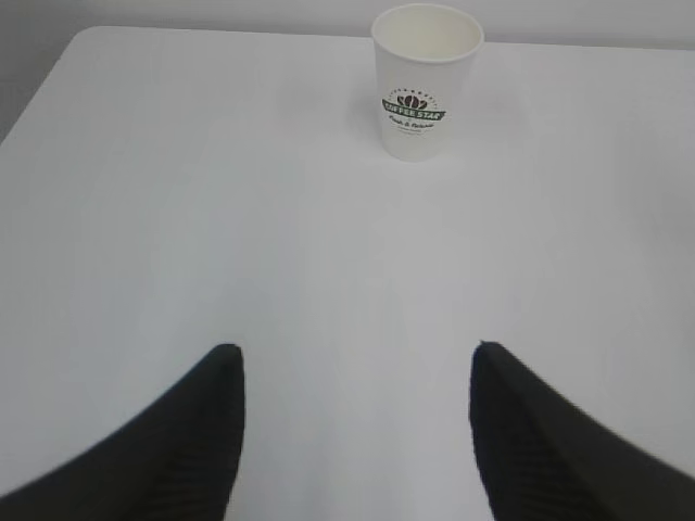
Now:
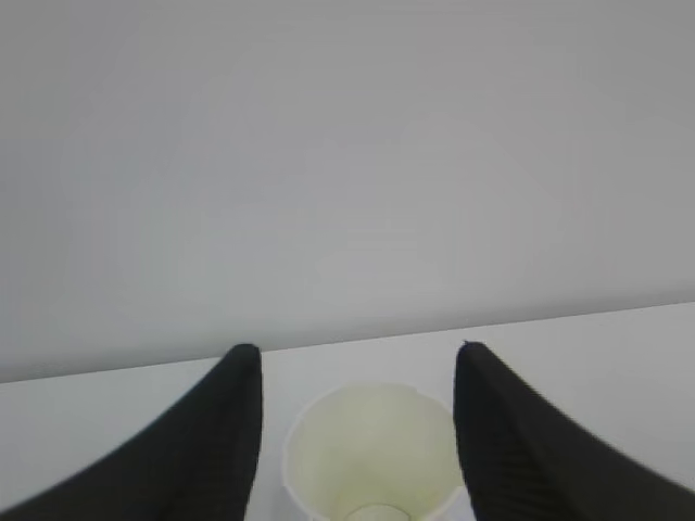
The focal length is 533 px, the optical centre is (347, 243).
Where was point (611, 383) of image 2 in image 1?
[593, 80]
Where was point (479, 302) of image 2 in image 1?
[513, 22]
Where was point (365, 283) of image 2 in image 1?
out of view
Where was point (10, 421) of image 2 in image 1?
[172, 47]
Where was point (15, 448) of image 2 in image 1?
[179, 61]
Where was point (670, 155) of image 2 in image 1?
out of view
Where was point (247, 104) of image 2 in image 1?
out of view
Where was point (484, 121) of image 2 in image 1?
out of view
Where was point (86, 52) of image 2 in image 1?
out of view
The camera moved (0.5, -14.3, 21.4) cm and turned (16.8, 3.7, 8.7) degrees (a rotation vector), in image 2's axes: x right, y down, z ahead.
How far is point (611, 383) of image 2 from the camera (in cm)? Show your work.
Same point in image 1: (593, 80)
Lens distortion: small
Corrected for the turn = (593, 80) rotated by (-16.8, -3.7, -8.7) degrees = (527, 213)
Shift in y = 213 - 383 = -170 px
Pixels from centre = 213 - 243 = -30 px
Depth = (focal length · move down - pixels from centre · move ahead) / shift = (533 · (-14.3) - (-30) · 21.4) / (-170) = (-7621.9 - (-642)) / (-170) = -6979.9 / (-170) = 41.1 cm
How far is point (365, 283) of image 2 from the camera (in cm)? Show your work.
Same point in image 1: out of view, so can't triangulate
Estimated depth ≈ 46.5 cm
